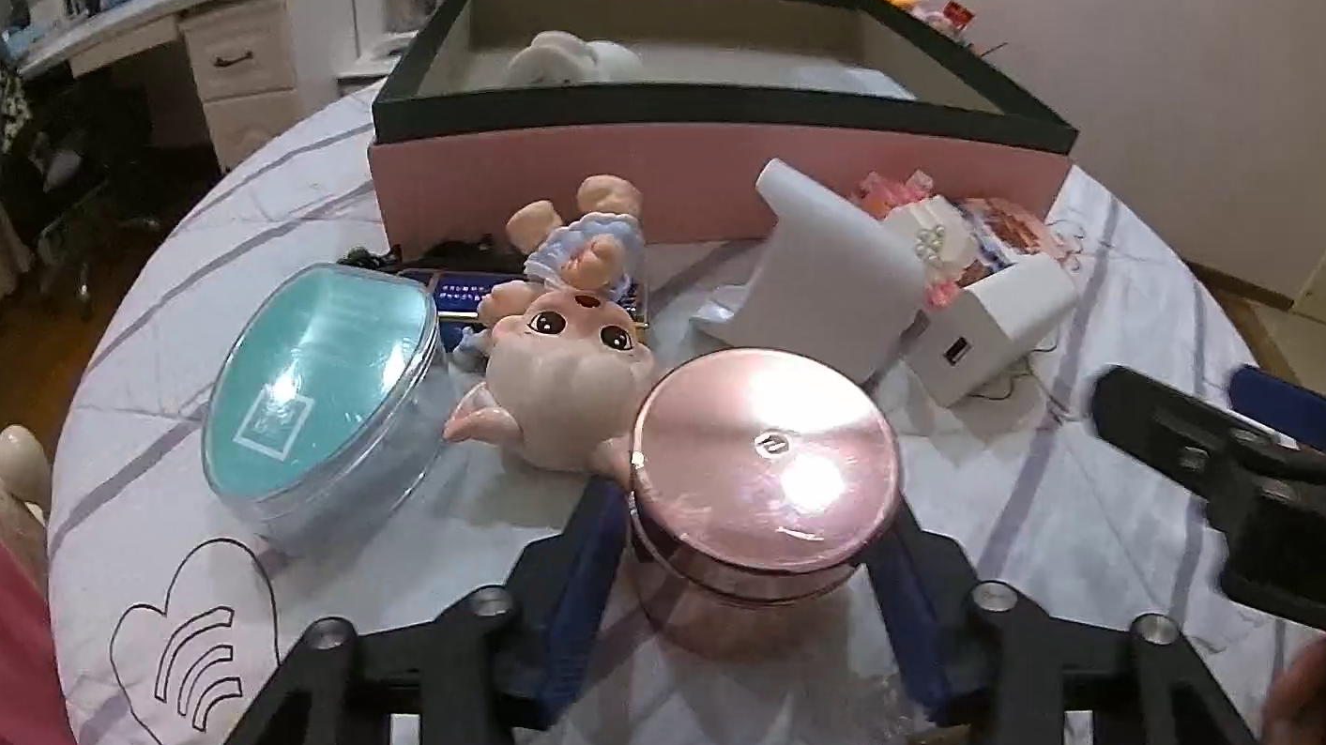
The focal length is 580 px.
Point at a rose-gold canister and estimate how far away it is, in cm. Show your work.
Pixel: (767, 469)
Edge pixels: (632, 500), (897, 503)
Size in pixels = √((897 − 632)² + (503 − 500)²) = 265 px
True size ≈ 4.2 cm
Distance = focal length × true size / size in pixels = 580 × 4.2 / 265 = 9.2 cm
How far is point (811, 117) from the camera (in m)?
0.181
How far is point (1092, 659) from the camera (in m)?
0.062
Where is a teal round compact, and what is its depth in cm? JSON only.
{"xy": [328, 405], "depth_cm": 9.7}
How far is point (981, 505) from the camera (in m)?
0.145
